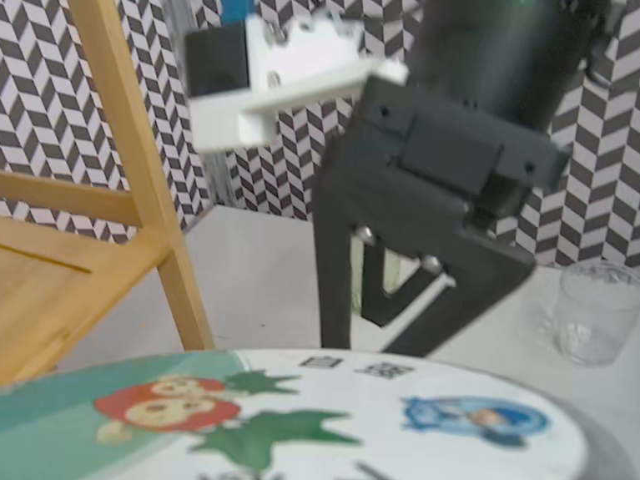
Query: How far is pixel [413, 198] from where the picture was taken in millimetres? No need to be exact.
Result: 180 mm.
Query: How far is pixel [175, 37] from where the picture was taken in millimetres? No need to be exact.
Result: 874 mm.
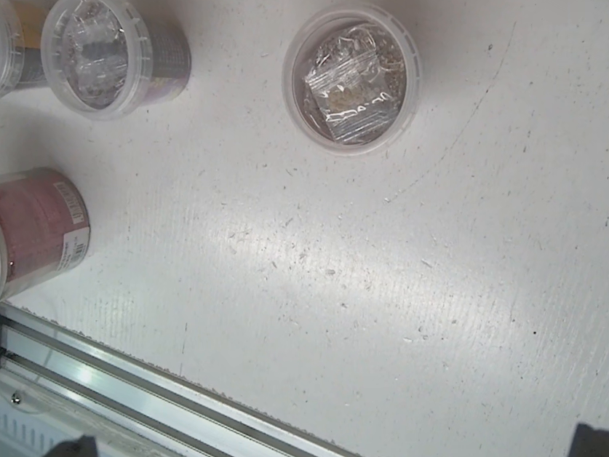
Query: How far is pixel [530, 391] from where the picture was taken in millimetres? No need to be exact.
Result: 301 mm.
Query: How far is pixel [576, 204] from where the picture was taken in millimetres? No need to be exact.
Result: 267 mm.
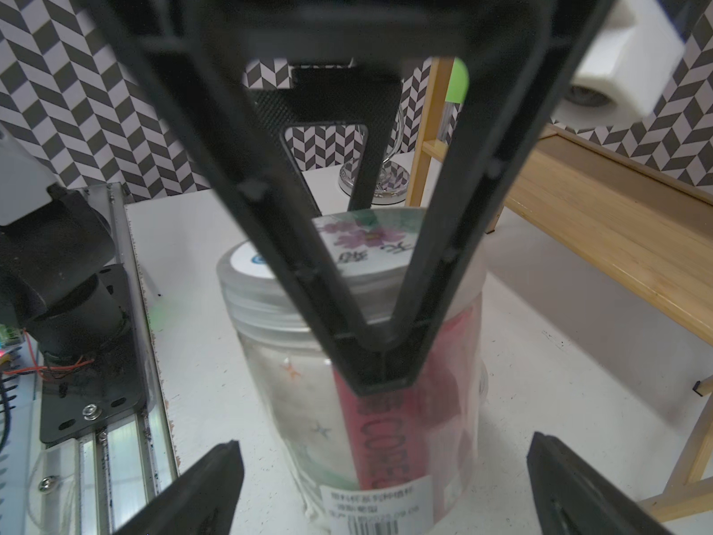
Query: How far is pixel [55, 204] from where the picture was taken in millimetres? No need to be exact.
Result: 232 mm.
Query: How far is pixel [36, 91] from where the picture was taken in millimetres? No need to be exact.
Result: 385 mm.
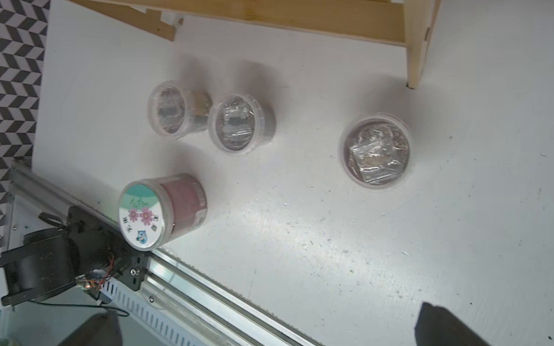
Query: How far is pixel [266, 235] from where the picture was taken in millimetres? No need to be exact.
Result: 409 mm.
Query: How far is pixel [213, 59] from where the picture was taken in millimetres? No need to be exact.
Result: 410 mm.
